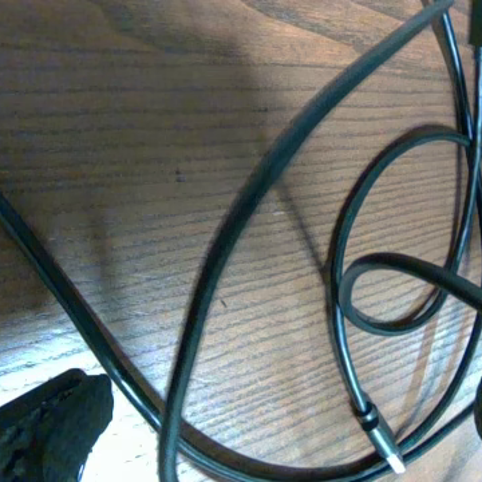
[INFO] L/R offset from the gripper to the small plug at (375, 426): right 3.6 cm
[INFO] fingers-to-small plug at (375, 426) vertical offset, gripper frame: down 8.4 cm
